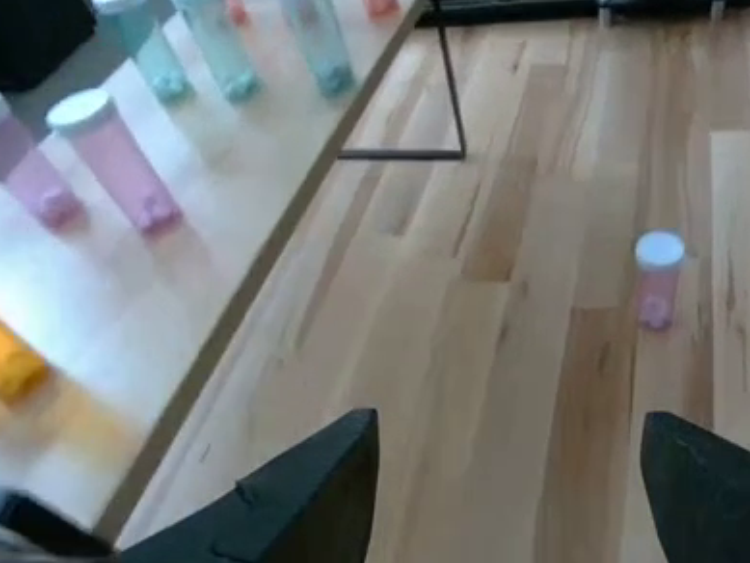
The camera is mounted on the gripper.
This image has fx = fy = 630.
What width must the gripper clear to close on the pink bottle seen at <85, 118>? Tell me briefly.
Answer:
Roughly 2.3 centimetres.
